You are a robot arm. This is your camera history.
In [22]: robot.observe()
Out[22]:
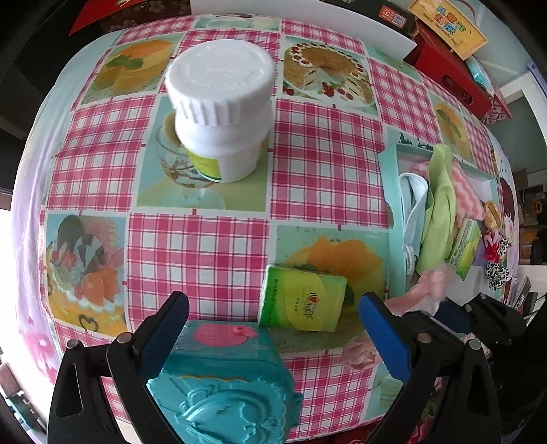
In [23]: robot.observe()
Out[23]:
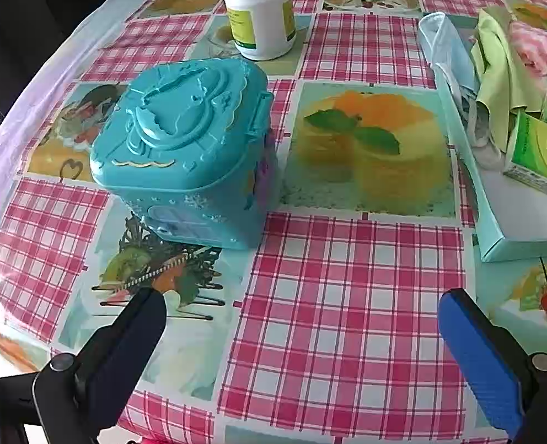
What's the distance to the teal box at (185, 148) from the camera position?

about 5.0 in

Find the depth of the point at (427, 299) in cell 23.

about 6.5 in

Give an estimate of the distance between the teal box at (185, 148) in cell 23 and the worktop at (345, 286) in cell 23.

about 4.3 in

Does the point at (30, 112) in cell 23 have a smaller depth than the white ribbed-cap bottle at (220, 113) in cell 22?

no

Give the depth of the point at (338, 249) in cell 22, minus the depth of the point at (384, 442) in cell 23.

1.7 in

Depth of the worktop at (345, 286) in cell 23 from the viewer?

about 7.0 in

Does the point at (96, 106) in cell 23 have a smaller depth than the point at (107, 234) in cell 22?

no

